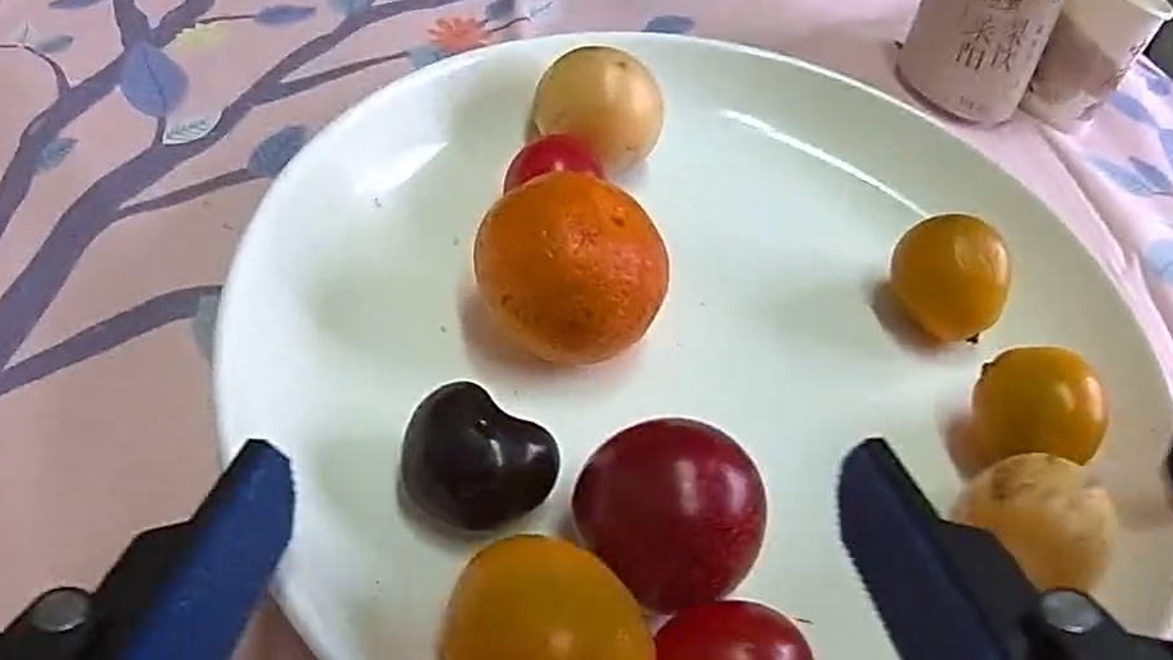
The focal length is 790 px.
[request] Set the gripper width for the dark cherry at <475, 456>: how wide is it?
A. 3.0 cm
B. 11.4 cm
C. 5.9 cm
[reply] A
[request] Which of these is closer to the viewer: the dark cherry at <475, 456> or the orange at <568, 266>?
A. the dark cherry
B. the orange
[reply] A
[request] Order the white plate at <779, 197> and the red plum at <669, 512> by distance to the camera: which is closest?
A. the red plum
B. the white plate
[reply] A
